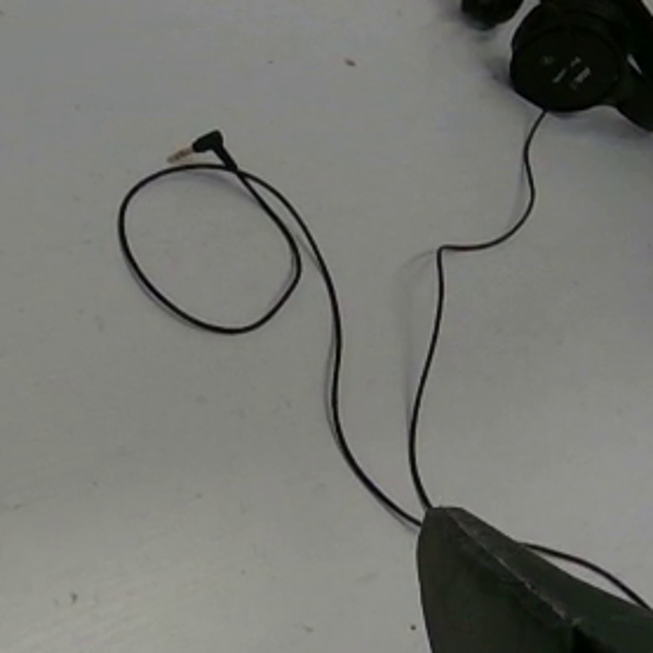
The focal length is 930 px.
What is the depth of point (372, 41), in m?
0.549
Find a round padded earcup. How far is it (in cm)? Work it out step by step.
Location: (571, 48)
Edge pixels: (513, 54), (628, 54)
Span in pixels = 628 - 513 = 115 px
Physical span ≈ 6.5 cm
Distance = focal length · physical span / span in pixels = 930 · 6.5 / 115 = 52.6 cm
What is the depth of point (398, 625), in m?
0.380
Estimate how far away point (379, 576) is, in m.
0.387
